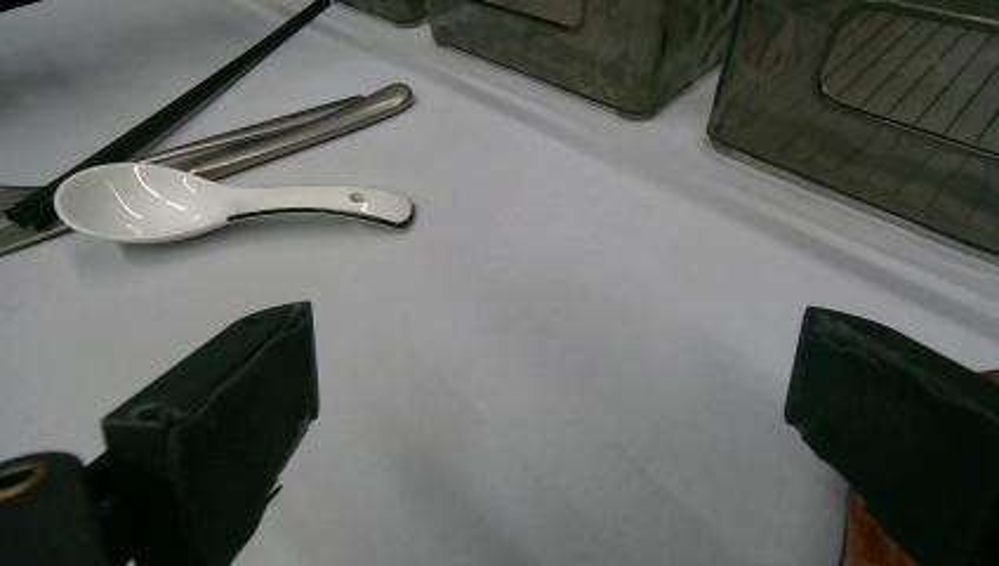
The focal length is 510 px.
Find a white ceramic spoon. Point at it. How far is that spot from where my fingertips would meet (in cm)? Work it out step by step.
Where the fingertips would meet: pixel (538, 322), depth ≈ 11.2 cm
White ceramic spoon: pixel (213, 201), depth ≈ 19.7 cm
Ahead = object depth - fingertip depth = 19.7 - 11.2 = 8.5 cm
Right of the fingertips ≈ -11.9 cm
Down from the fingertips ≈ -4.1 cm
Straight-line distance = √(ahead² + right² + down²) = √(8.5² + (-11.9)² + (-4.1)²) = 15.2 cm
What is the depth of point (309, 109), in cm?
24.8
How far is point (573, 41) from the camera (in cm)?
22.2
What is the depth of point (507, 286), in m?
0.170
